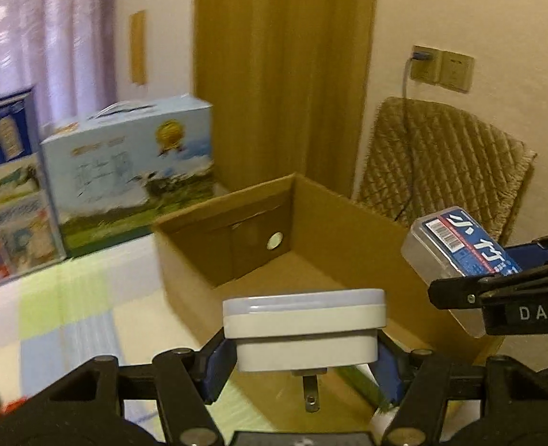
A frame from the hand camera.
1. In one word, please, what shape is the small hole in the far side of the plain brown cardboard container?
Round
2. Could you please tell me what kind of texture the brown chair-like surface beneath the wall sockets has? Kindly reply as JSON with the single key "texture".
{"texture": "quilted"}
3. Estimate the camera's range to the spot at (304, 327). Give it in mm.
121 mm.
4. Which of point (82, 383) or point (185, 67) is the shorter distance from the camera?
Point (82, 383).
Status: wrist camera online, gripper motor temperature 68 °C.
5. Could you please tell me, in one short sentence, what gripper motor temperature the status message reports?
The reported gripper motor temperature is 68 °C.
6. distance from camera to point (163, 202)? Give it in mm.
601 mm.
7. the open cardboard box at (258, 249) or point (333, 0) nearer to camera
The open cardboard box at (258, 249).
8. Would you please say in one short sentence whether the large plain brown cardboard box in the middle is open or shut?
The cardboard box is open.
